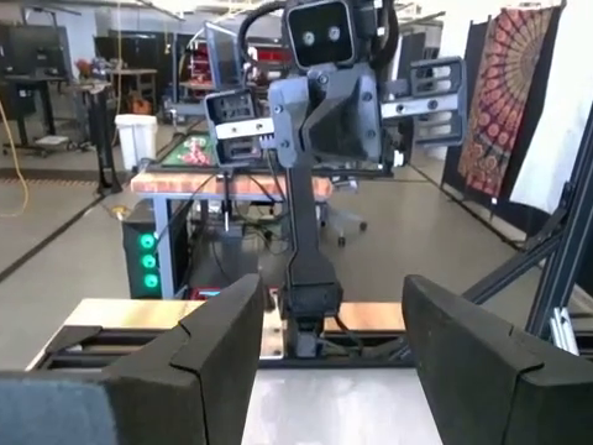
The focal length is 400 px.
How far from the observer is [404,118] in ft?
0.877

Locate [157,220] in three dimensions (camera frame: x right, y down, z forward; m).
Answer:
(-0.564, -0.007, 1.631)

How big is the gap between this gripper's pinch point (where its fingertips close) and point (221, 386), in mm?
50

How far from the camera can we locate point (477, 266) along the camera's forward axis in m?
2.833

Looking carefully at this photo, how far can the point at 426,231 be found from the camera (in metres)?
3.382

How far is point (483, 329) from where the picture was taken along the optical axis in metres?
0.073

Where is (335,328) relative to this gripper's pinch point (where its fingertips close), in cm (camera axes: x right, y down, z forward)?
(5.4, 15.8, 56.3)

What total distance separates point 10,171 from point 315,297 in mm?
5173

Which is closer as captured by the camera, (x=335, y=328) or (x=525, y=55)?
(x=335, y=328)

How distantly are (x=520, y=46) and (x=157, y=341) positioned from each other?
11.823ft

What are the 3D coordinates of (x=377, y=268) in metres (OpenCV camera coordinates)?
(0.558, 0.320, 2.752)

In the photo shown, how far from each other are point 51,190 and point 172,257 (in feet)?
9.652

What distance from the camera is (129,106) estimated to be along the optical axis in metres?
5.078

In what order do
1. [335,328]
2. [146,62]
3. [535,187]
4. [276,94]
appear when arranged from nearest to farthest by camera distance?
[276,94] → [335,328] → [535,187] → [146,62]

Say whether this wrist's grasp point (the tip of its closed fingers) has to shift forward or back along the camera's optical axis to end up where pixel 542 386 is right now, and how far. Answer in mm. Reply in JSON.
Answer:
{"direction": "back", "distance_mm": 54}

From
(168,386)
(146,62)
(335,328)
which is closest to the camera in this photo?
(168,386)

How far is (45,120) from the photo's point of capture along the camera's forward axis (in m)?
5.294

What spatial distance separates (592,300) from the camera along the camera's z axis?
93.30 inches

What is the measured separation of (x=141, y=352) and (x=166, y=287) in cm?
182.4

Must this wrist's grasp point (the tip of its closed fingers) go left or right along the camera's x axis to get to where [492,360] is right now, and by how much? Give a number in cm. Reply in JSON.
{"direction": "right", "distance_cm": 2.1}

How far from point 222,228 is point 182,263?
691 mm

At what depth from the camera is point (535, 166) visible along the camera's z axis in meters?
2.657

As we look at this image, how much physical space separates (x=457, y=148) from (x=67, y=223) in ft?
11.758

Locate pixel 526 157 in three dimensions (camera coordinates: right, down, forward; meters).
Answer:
(1.603, -0.450, 2.749)

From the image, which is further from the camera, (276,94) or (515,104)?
(515,104)

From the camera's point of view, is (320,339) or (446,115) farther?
(320,339)

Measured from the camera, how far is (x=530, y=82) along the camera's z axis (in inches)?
112.45
